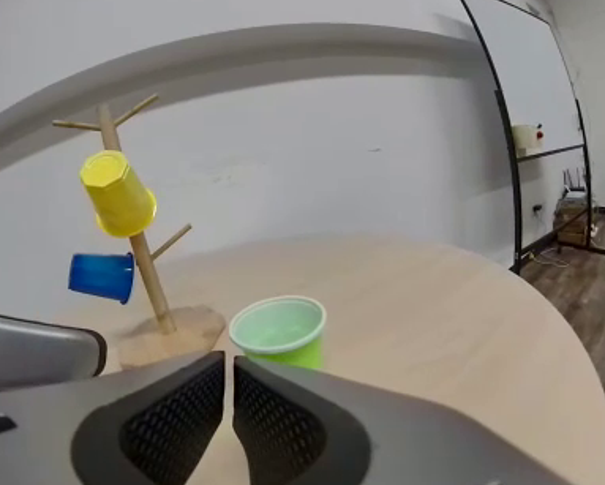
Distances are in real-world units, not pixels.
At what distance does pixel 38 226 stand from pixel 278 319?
1.085m

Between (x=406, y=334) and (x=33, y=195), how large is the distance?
122.3 cm

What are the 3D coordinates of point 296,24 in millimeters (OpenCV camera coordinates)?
(30, -773, 682)

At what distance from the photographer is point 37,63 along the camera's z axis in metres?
0.358

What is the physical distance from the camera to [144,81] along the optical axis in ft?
2.133

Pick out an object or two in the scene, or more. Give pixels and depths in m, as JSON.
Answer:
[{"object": "green cup", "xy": [277, 332], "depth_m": 0.194}]

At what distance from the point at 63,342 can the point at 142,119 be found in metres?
0.924

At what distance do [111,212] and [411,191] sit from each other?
3.922 ft

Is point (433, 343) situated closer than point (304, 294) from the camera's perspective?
Yes

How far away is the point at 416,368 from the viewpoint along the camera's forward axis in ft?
0.665

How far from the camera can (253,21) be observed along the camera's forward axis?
627 mm

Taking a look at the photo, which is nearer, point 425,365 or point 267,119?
point 425,365

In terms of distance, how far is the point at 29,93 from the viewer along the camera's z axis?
14.63 inches

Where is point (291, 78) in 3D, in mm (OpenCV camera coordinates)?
(-11, -659, 854)

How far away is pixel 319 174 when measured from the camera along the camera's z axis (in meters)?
0.952

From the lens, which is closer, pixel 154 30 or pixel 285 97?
pixel 154 30

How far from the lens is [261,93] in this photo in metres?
0.822

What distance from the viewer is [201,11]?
55.8 centimetres
